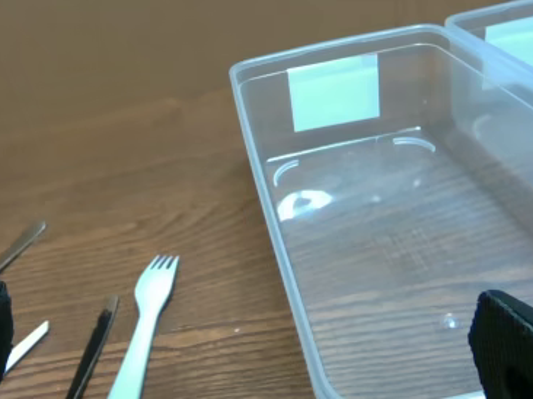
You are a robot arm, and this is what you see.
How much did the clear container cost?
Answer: Can't tell from the photo.
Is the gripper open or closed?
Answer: The gripper is open.
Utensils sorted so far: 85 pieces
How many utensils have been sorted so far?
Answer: So far, 85 pieces have been sorted.
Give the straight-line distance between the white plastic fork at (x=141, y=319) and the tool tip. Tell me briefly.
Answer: Right now, the white plastic fork at (x=141, y=319) is 23.6 cm from the gripper tips.
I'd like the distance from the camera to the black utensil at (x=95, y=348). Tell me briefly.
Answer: The black utensil at (x=95, y=348) lies at roughly 29.4 cm from the camera.
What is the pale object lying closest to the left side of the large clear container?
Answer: It is a fork.
